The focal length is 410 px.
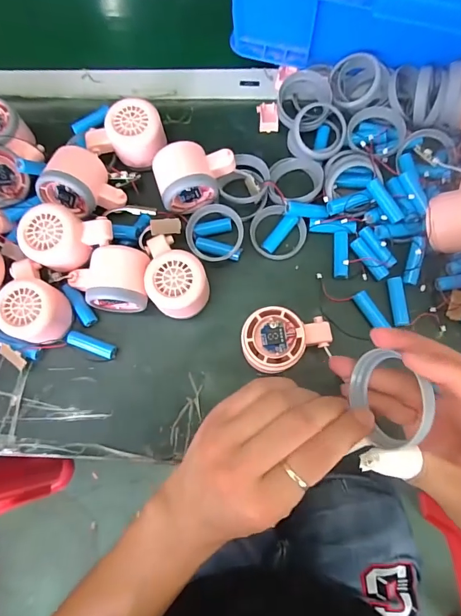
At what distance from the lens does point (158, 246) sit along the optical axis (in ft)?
1.35

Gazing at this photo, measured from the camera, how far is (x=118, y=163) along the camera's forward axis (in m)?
0.47

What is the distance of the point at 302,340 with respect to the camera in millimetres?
369

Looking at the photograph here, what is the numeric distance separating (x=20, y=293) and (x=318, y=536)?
426 mm

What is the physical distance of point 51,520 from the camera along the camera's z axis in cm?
120.3

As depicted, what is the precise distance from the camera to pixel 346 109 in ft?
1.49

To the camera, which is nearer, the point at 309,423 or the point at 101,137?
the point at 309,423

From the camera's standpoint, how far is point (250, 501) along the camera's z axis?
0.23 metres

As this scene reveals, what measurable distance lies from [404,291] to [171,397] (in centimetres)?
26.1

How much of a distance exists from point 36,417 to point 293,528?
324mm

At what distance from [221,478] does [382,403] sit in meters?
0.12

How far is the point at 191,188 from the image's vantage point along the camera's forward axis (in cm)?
42.1

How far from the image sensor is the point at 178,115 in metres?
0.48

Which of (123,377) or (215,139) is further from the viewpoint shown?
(215,139)

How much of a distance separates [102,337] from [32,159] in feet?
0.68

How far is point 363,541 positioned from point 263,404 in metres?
0.32

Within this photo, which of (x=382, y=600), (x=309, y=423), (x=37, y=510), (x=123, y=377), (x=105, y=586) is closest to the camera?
(x=309, y=423)

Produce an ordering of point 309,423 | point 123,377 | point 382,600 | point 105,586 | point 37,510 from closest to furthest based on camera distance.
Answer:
point 309,423 < point 105,586 < point 123,377 < point 382,600 < point 37,510

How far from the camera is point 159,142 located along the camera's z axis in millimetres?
438

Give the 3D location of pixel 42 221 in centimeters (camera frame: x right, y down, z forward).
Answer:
(-17.8, -8.2, 38.8)

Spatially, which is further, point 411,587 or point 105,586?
point 411,587

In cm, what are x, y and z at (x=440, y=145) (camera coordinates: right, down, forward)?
(22.6, -17.4, 43.9)

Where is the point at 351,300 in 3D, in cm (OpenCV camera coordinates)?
(12.5, -0.8, 42.3)
